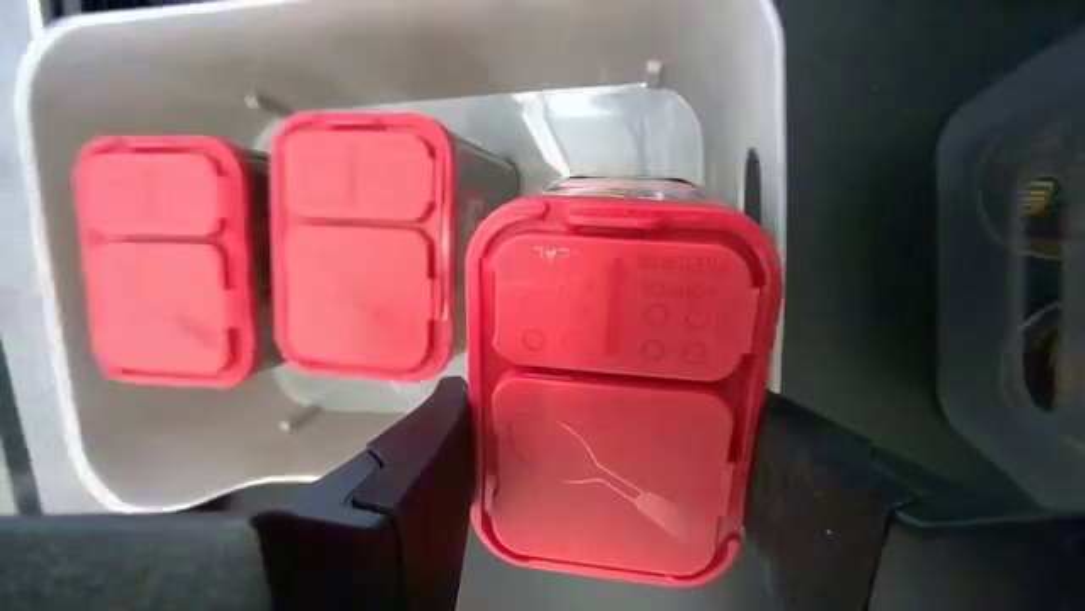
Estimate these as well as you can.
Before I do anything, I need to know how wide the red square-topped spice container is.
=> 0.046m
